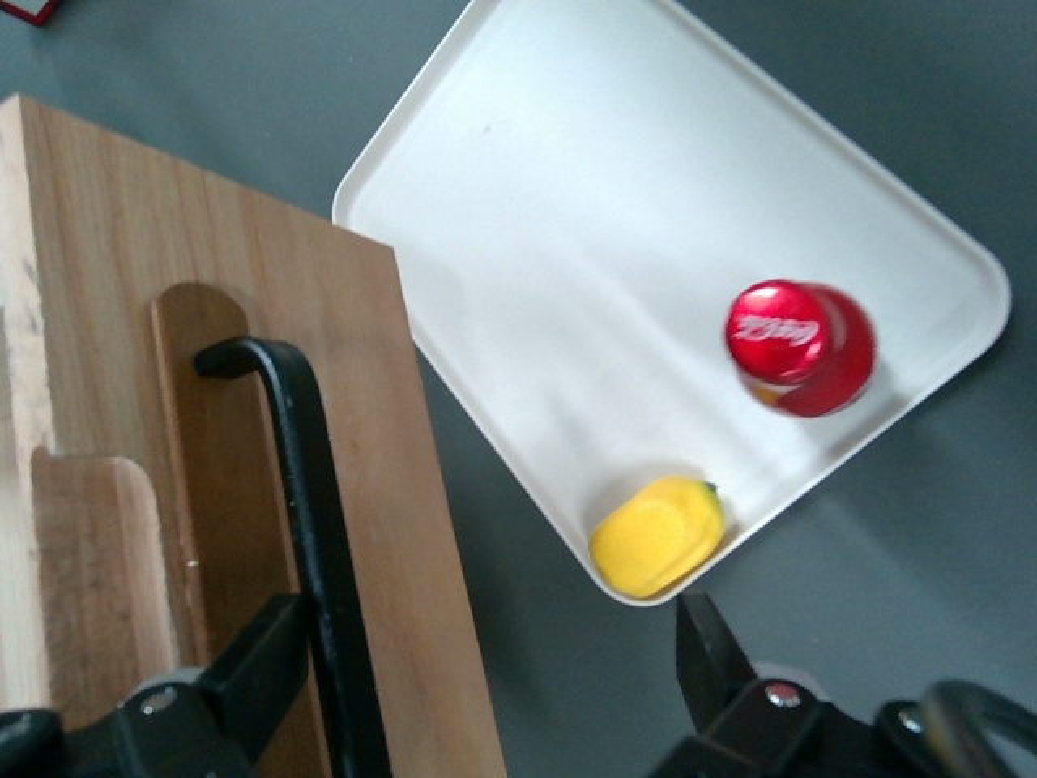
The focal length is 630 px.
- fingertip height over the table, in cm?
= 23.5
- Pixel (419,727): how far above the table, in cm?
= 20.9
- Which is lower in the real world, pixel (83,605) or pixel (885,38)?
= pixel (885,38)
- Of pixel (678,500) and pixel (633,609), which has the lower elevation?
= pixel (633,609)
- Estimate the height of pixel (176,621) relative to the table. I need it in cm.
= 27.8
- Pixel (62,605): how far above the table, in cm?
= 29.6
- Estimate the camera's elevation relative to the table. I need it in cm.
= 36.8
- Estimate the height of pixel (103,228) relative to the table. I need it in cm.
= 27.4
